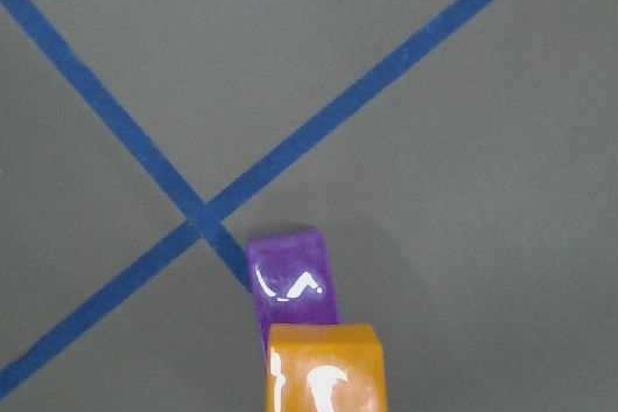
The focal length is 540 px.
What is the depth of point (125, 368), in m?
0.23
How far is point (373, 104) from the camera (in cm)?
22.7
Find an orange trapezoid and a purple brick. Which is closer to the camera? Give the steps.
Orange trapezoid: pixel (325, 410), depth ≈ 14.6 cm
Purple brick: pixel (290, 279), depth ≈ 20.4 cm
Compare the depths: 14.6 < 20.4
Closer to the camera: orange trapezoid
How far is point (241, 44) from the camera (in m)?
0.22
